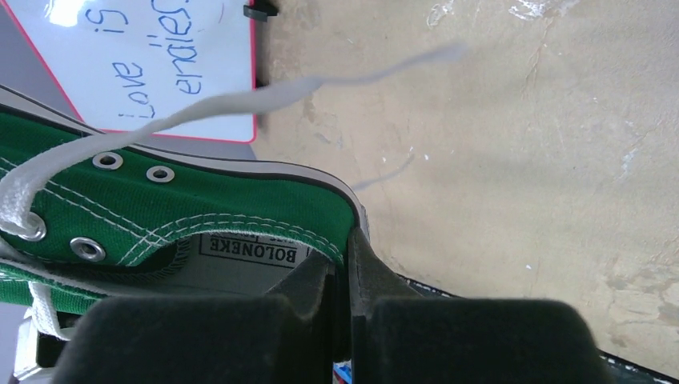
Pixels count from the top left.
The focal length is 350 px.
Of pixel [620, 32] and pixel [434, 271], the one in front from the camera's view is pixel [620, 32].
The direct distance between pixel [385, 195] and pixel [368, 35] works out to 21.9cm.
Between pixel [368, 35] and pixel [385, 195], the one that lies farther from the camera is pixel [385, 195].
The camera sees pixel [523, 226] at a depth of 35.6cm.
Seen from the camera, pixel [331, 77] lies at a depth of 44.5cm.
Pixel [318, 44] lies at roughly 42.8cm from the camera.
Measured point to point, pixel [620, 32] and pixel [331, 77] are 30.2cm apart.
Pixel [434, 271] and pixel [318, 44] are 35.4cm apart.
